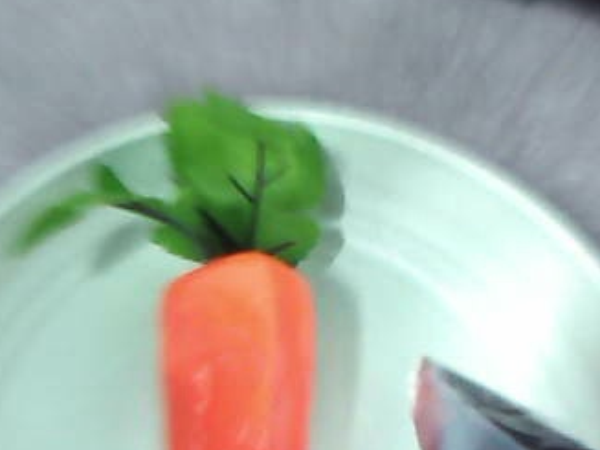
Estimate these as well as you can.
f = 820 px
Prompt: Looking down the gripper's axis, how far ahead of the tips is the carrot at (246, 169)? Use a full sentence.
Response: The forward distance from the fingertips along the approach axis to the carrot at (246, 169) is 7.3 cm.

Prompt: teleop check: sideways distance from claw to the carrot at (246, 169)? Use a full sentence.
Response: Laterally, the carrot at (246, 169) lies away from the gripper tips by 1.7 cm right.

